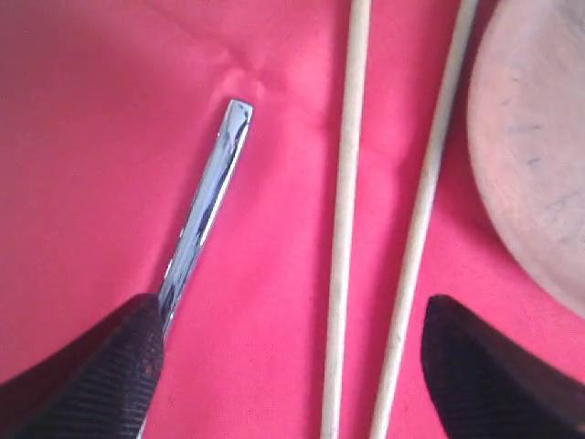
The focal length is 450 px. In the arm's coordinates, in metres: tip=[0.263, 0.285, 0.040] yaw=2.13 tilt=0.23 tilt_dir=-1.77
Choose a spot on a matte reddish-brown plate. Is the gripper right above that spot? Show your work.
Matte reddish-brown plate: pixel (539, 146)
Where the gripper would land: (315, 263)
Offset right in the picture ~ 0.072 m
Offset up in the picture ~ 0.047 m
Picture right, in the arm's axes = (cos(yaw), sin(yaw)) = (cos(2.13), sin(2.13)) = (-0.531, 0.848)
Picture up, in the arm's axes = (-sin(yaw), cos(yaw)) = (-0.848, -0.531)
Move = offset right * picture right + offset up * picture up = 0.072 * (-0.531, 0.848) + 0.047 * (-0.848, -0.531) = (-0.078, 0.036) m
Goal = tip + move = (0.263, 0.285) + (-0.078, 0.036) = (0.185, 0.321) m
Length of the move = sqrt((-0.078)**2 + 0.036**2) = 0.086 m
Lined up (within 0.02 m)? 0.086 >= 0.02, so no
